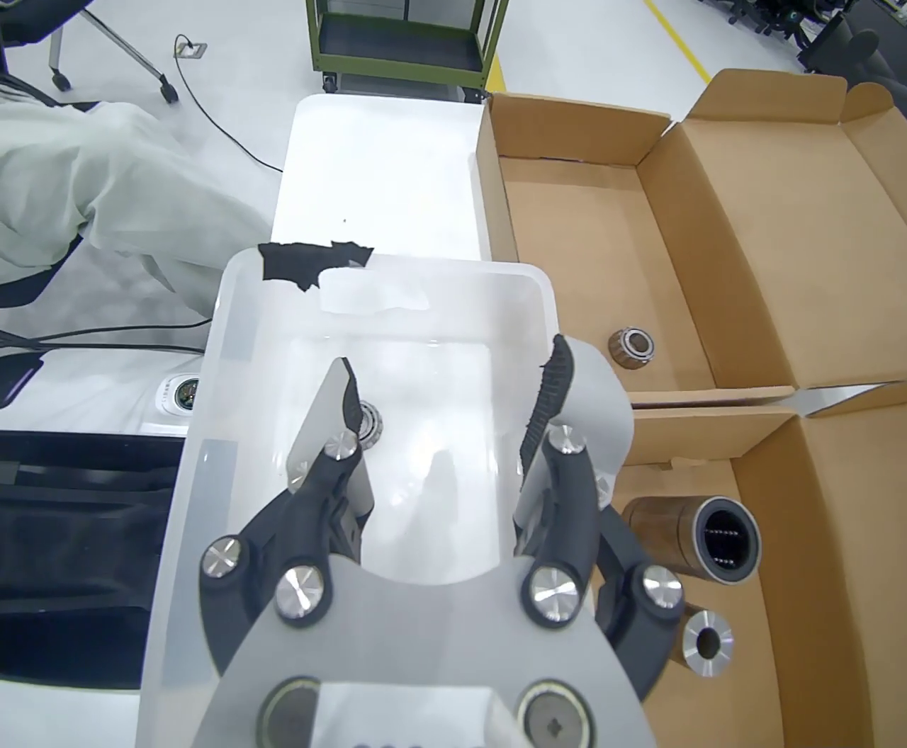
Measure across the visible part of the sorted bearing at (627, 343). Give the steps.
Real span ≈ 3.7 cm
Opposite edges: (616, 332), (647, 363)
Span in the image = √((647 − 616)² + (363 − 332)²) = 44 px
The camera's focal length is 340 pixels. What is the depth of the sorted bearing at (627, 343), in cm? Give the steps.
Distance from the camera = focal length × real span ÷ span in the image = 340 × 3.7 ÷ 44 = 28.6 cm
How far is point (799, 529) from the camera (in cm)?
22.4
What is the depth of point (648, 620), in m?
0.062
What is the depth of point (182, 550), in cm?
14.4
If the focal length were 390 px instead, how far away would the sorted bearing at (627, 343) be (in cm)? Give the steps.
Distance from the camera = focal length × real span ÷ span in the image = 390 × 3.7 ÷ 44 = 32.8 cm
